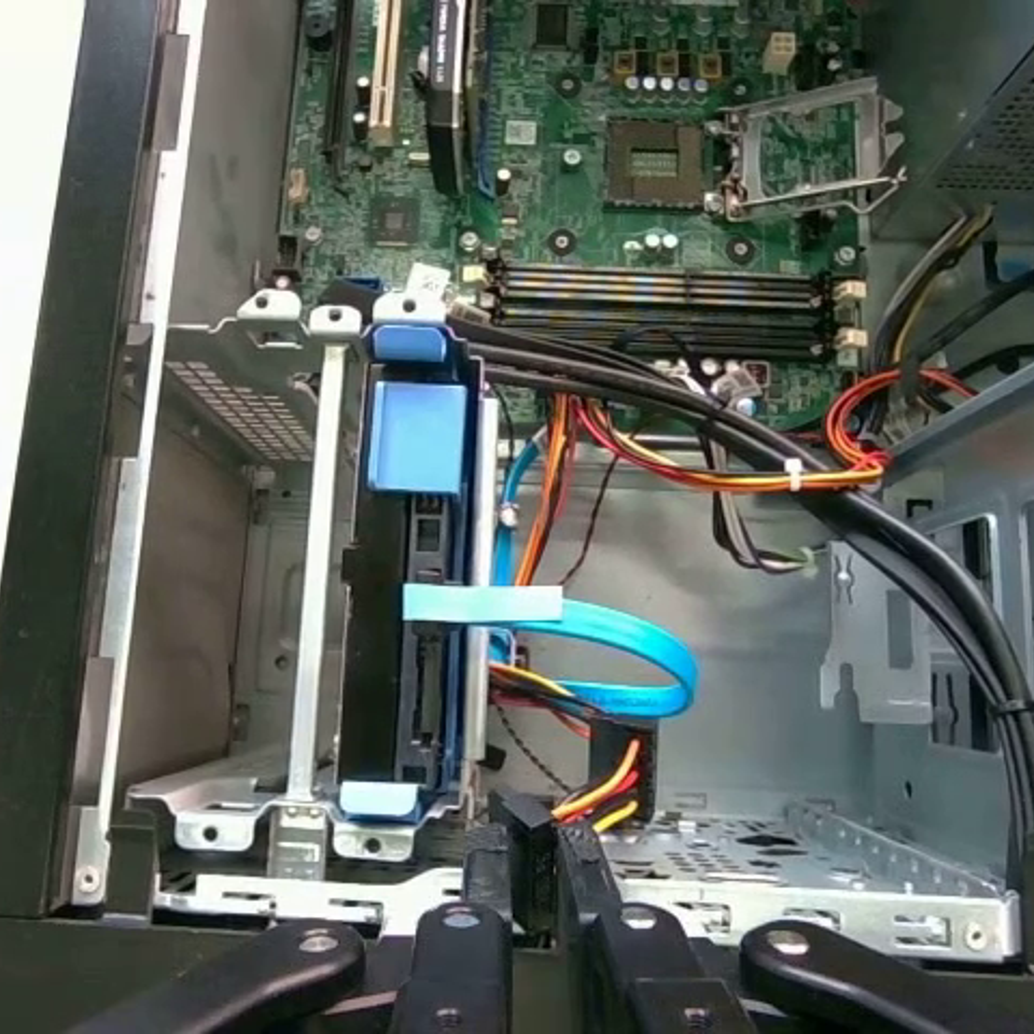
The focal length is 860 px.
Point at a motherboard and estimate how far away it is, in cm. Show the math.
Pixel: (625, 173)
Opposite edges: (289, 156), (863, 218)
Size in the image = √((863 - 289)² + (218 - 156)²) = 577 px
True size ≈ 24.6 cm
Depth = focal length × true size / size in the image = 860 × 24.6 / 577 = 36.7 cm
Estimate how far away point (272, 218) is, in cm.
35.6
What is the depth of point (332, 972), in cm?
10.2
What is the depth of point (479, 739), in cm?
20.2
